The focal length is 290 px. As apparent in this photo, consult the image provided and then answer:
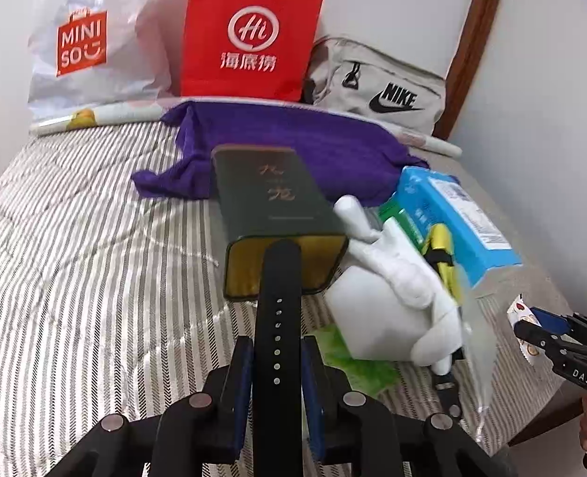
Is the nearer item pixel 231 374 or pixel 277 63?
pixel 231 374

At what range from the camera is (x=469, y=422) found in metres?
0.163

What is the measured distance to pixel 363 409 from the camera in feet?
0.223

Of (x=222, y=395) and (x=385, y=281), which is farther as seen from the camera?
(x=385, y=281)

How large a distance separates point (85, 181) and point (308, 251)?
0.873 ft

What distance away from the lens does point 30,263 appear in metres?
0.169

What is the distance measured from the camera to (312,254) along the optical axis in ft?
0.611

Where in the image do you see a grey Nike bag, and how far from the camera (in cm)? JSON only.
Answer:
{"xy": [383, 86], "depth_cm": 50.7}

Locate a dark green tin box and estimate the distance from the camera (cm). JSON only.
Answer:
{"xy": [270, 199], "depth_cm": 18.7}

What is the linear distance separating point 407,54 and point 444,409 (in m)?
0.782

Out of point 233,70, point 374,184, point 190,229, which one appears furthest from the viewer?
point 233,70

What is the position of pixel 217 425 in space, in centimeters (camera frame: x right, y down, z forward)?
(-2.0, 5.0, 6.4)

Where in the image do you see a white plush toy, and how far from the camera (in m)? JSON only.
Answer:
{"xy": [387, 302], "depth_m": 0.162}

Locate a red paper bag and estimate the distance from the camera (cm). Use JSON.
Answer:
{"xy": [251, 35], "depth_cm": 40.1}

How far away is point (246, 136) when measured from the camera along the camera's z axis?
0.390m

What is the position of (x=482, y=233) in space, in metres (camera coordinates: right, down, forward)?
(0.194, -0.010, 0.250)

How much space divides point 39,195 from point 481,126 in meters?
0.954

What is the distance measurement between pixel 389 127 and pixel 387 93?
7.4 centimetres

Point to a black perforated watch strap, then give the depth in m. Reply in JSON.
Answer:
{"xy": [278, 302], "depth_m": 0.122}

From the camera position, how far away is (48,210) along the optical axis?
0.711ft

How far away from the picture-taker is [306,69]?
1.573ft

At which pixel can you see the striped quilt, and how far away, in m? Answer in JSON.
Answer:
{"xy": [68, 251], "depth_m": 0.191}

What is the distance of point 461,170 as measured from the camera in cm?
59.2
